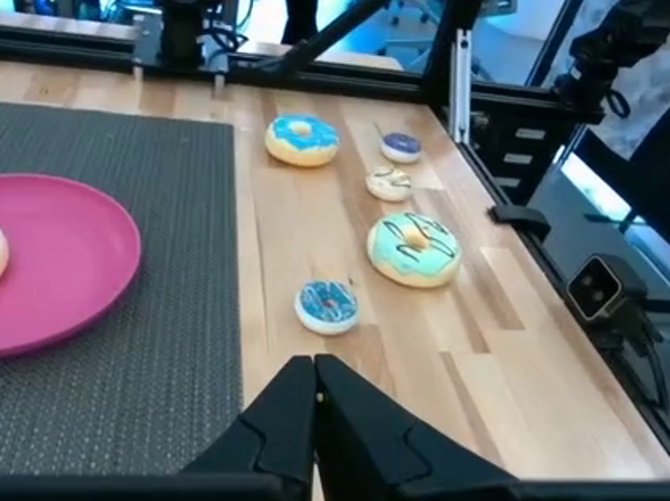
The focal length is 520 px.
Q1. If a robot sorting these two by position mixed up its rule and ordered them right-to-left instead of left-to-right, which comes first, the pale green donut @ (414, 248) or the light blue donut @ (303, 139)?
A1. The pale green donut

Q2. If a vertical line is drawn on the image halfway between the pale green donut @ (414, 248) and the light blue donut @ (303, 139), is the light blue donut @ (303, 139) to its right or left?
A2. Left

